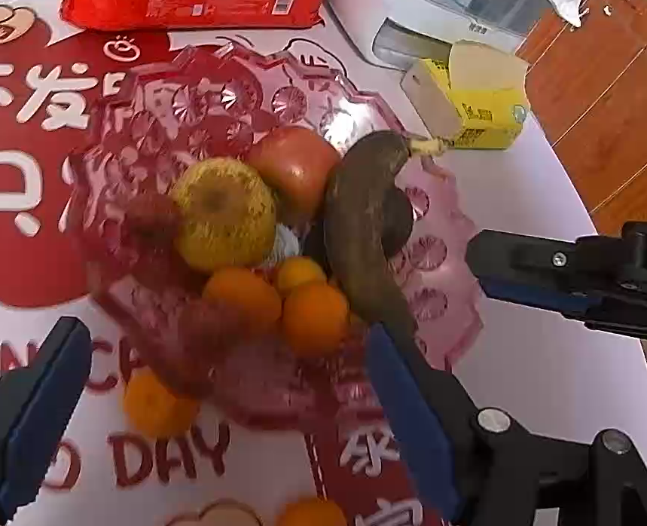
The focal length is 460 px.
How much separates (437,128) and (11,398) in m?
0.487

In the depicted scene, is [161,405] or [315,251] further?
[315,251]

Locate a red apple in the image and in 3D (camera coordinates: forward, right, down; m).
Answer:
(294, 163), at (0.300, -0.019, -0.065)

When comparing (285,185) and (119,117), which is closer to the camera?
(119,117)

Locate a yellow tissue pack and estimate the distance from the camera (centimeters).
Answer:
(475, 102), 47.5 centimeters

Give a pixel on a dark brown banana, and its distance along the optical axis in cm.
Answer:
(367, 236), 26.9 cm

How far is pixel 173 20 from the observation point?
37.6 centimetres

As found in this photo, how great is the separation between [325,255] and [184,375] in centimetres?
14.2

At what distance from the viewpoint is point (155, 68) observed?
0.886 feet

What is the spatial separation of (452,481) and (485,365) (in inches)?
12.96

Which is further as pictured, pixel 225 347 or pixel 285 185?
pixel 285 185

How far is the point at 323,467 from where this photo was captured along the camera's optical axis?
27.6 centimetres

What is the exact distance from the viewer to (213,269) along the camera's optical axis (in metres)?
0.260

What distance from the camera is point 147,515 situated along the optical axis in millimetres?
214

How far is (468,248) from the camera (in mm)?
178

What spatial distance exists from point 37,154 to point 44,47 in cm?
12.7

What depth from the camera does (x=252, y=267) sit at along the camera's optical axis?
0.273 metres

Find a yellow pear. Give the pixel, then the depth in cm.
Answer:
(226, 212), 25.5 cm

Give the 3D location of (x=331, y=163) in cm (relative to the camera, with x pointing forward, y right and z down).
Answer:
(30.9, 0.6, -6.6)

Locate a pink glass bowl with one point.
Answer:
(302, 102)

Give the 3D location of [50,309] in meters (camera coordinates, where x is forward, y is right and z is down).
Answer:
(0.237, -0.158, 0.031)

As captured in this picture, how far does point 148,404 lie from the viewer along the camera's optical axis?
8.51 inches
